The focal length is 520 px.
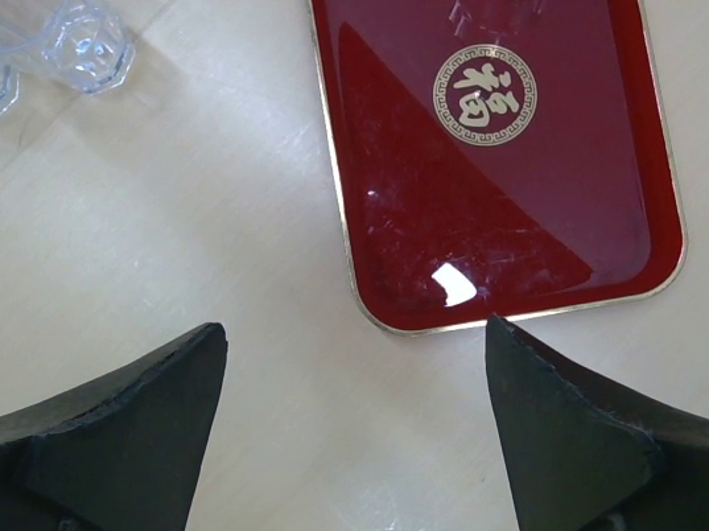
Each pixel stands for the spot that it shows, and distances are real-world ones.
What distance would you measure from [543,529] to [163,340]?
0.233 m

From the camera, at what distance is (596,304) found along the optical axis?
0.258 m

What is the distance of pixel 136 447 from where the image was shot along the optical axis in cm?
9.5

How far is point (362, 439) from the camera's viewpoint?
27.5 centimetres

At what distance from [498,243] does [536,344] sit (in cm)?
16.1

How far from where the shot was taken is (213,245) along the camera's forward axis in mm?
285

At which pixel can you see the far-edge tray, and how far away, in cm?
(501, 223), 27.3 cm

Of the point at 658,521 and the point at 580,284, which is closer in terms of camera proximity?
the point at 658,521

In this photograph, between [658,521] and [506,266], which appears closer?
[658,521]

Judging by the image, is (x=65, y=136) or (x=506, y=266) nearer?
(x=506, y=266)

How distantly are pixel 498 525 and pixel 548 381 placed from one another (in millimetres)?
212

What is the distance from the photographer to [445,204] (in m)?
0.275

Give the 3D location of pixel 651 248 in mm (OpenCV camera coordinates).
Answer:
(155, -9, 265)

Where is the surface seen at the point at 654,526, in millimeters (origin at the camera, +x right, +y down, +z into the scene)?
(36, 31, 61)

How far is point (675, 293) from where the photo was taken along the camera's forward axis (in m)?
0.267

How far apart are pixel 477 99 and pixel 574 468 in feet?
0.757

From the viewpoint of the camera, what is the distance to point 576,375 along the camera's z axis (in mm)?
97

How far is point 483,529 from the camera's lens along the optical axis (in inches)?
10.60
